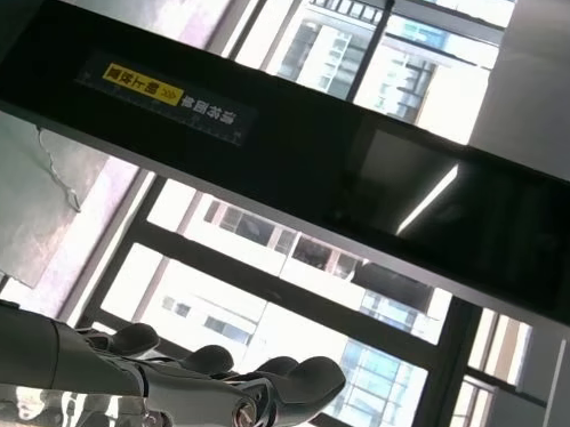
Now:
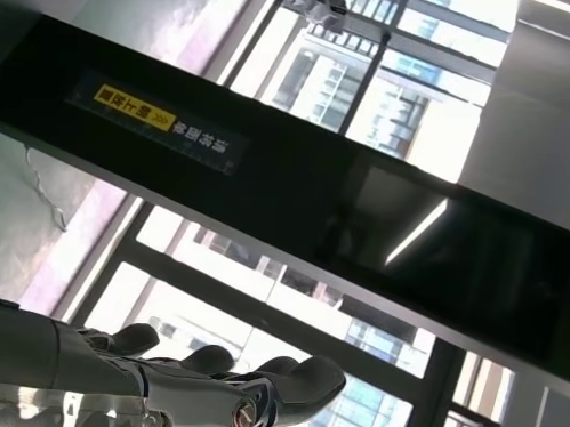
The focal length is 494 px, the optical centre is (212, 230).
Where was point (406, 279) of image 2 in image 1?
[418, 239]
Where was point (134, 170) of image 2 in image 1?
[145, 145]
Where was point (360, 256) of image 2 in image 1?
[372, 219]
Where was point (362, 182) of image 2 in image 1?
[368, 147]
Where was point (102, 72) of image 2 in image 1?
[109, 51]
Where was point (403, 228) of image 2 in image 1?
[414, 191]
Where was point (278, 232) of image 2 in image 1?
[289, 199]
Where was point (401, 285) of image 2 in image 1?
[414, 245]
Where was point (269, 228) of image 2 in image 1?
[280, 196]
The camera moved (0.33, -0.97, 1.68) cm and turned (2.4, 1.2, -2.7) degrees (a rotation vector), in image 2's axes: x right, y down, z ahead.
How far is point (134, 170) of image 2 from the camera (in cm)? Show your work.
Match in image 1: (145, 145)
Lens distortion: small
Without the rotation = (145, 145) rotated by (-2.4, -1.2, 2.7) degrees = (138, 163)
Parallax in y = 163 - 170 = -7 px, too small to triangulate
Depth by eye: about 51.2 cm
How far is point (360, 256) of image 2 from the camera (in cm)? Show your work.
Match in image 1: (372, 219)
Lens distortion: small
Without the rotation = (372, 219) rotated by (-2.4, -1.2, 2.7) degrees = (361, 247)
Parallax in y = 247 - 256 = -9 px, too small to triangulate
Depth by eye: about 47.8 cm
